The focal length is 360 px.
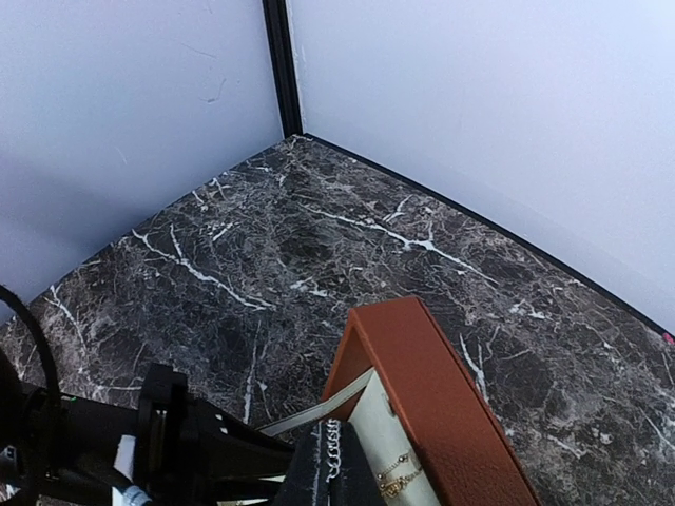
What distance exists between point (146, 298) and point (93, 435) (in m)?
0.320

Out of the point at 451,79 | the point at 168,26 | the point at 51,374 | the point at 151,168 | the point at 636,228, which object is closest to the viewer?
the point at 51,374

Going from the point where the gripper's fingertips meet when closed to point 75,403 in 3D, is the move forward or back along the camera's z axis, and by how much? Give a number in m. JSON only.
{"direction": "forward", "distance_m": 0.040}

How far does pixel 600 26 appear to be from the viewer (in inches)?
9.20

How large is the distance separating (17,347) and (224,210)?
0.377 m

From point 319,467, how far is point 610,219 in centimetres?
44.0

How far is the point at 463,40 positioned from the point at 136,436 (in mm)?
474

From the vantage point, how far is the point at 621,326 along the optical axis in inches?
12.85

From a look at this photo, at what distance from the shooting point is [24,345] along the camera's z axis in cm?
36.9

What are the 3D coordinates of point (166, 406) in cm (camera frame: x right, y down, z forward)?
(-6.8, 6.4, 13.3)

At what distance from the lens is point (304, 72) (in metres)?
0.602

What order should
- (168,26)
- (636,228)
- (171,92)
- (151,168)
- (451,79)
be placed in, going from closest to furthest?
(636,228), (451,79), (168,26), (171,92), (151,168)

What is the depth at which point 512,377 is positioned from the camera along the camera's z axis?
0.311 meters

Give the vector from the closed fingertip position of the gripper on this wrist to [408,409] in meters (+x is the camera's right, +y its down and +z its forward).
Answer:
(0.023, -0.006, 0.004)

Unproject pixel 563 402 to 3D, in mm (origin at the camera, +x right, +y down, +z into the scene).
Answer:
(233, 146, 283)

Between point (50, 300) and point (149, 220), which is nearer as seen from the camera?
point (50, 300)

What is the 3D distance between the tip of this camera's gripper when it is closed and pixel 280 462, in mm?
79

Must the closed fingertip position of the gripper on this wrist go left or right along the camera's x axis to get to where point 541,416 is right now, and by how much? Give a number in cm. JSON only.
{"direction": "right", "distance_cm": 20.3}

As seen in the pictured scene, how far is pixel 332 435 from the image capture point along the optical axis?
3.29 inches

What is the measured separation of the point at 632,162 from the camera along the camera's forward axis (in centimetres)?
28.4

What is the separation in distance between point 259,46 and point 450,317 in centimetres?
54.5

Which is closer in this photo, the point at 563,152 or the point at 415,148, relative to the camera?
the point at 563,152

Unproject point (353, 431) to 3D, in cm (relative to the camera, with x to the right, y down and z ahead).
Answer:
(0.7, 4.6, 8.5)

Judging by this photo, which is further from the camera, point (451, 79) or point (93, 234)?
point (93, 234)

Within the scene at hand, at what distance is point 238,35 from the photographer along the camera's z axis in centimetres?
52.9

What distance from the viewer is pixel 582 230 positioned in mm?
376

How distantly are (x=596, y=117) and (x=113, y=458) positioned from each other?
1.563 ft
